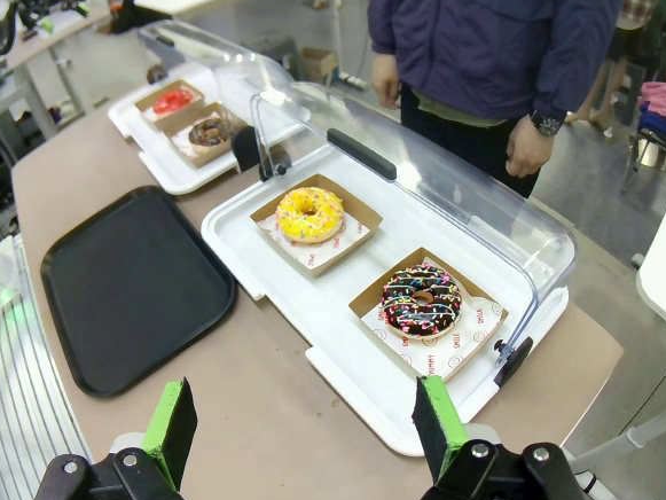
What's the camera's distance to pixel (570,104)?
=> 55.0 cm
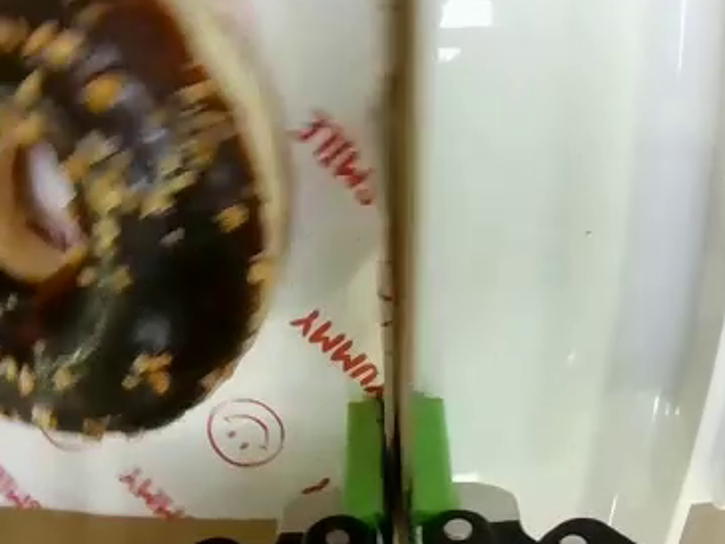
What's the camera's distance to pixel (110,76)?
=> 9.6 cm
